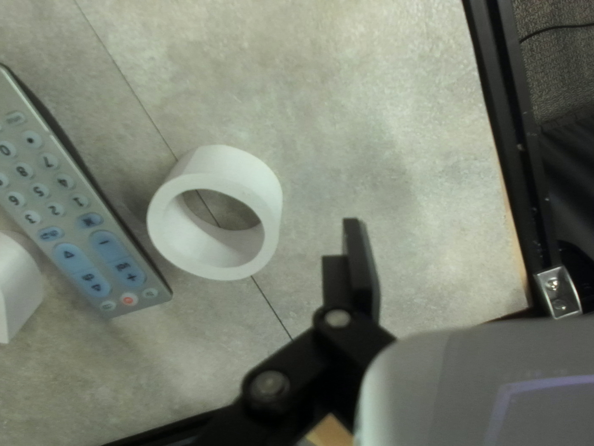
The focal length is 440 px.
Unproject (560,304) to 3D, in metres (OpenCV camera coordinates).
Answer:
(0.174, 0.054, 0.281)

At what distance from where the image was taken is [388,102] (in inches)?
9.19

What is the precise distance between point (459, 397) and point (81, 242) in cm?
23.4

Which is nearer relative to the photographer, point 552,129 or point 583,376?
point 583,376

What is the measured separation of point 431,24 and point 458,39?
16 millimetres

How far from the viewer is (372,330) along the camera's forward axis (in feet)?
0.34

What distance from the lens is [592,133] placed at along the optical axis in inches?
37.51

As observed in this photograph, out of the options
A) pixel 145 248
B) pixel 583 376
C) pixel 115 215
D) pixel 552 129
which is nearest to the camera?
pixel 583 376

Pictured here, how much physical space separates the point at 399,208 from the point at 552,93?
1.02m

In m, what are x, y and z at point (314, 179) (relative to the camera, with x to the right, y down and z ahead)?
(0.011, -0.025, 0.256)

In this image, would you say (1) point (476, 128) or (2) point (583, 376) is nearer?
(2) point (583, 376)

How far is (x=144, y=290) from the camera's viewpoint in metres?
0.27

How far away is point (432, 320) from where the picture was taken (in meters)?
0.31

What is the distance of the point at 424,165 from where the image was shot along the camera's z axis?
0.25 meters

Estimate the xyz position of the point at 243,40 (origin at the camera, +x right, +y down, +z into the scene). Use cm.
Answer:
(-2.6, -8.9, 22.1)

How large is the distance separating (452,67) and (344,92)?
5.7 cm

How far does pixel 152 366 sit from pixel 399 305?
18.5 cm

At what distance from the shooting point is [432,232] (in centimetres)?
27.1

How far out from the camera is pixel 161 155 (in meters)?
0.25

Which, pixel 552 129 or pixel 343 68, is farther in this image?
pixel 552 129

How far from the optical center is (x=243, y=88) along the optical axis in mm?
233

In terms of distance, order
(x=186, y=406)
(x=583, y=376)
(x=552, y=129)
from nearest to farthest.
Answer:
(x=583, y=376) < (x=186, y=406) < (x=552, y=129)

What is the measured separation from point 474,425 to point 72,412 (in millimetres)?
374
